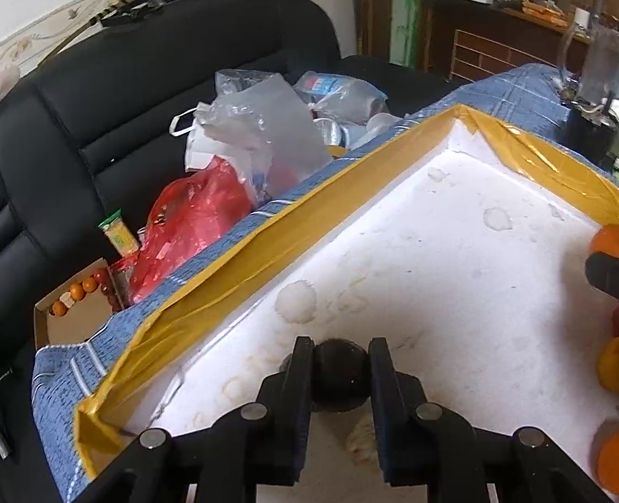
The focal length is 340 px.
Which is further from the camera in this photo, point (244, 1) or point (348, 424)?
point (244, 1)

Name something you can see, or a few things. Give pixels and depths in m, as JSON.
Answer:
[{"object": "dark round fruit", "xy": [339, 377], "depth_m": 0.104}, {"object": "black sofa", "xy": [71, 108], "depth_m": 0.556}, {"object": "orange", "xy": [616, 243], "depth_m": 0.121}, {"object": "white foam box", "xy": [246, 251], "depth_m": 0.145}]

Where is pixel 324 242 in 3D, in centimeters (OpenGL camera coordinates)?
(0.8, 0.5, -19.0)

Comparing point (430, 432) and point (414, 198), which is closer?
point (430, 432)

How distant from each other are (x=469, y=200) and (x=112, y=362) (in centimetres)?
24.4

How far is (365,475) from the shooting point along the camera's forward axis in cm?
11.5

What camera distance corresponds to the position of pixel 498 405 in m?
0.128

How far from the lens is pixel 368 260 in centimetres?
18.7

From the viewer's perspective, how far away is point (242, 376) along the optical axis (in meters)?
0.146

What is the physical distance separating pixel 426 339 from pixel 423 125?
0.469 ft

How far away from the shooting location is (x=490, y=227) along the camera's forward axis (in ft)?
0.656

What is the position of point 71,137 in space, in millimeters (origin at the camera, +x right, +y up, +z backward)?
(-526, 247, -576)

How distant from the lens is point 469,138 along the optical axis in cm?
24.2

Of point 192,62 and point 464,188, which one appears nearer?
point 464,188

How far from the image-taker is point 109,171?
0.655 m

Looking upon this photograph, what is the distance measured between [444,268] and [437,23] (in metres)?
1.055

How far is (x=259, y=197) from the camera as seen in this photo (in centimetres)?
54.5

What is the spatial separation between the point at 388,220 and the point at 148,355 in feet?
0.509
